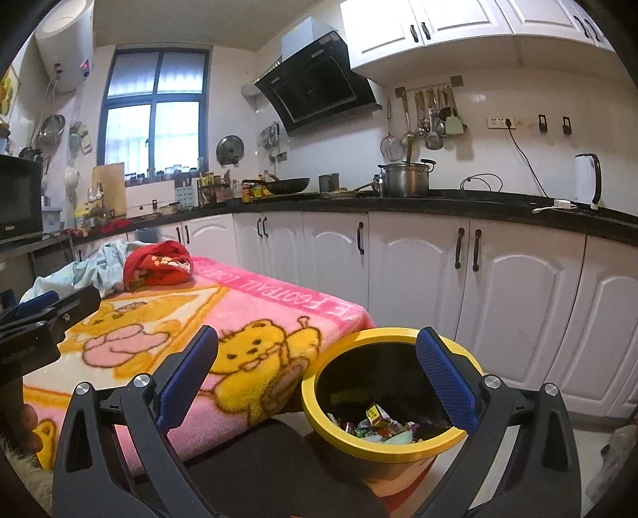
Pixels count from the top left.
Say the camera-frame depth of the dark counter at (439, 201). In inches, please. 26.4 inches
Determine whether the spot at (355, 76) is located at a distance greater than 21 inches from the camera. Yes
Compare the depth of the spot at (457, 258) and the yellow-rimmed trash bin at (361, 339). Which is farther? The spot at (457, 258)
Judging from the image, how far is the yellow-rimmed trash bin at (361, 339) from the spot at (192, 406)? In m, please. 0.303 metres
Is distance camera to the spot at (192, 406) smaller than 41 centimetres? Yes
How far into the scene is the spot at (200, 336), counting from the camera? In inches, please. 3.8 inches
